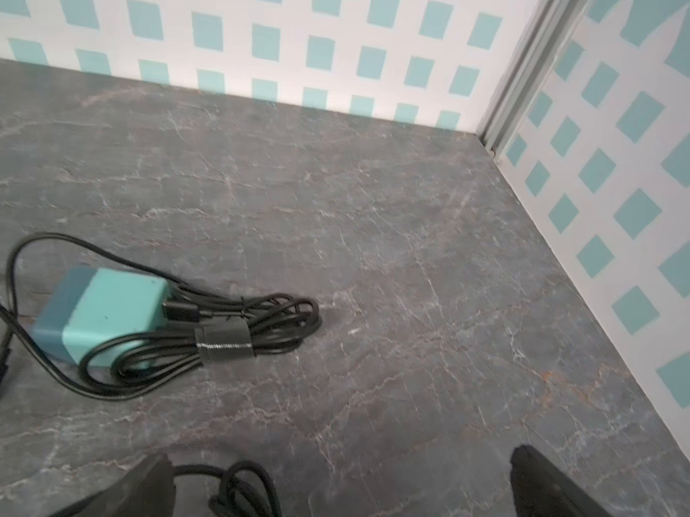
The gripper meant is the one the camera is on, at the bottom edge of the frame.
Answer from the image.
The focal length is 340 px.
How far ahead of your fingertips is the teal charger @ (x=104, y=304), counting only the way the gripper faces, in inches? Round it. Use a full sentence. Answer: For the fingertips to be even with the teal charger @ (x=104, y=304), the arm must advance 3 inches.
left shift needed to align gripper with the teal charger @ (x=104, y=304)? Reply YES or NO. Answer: YES
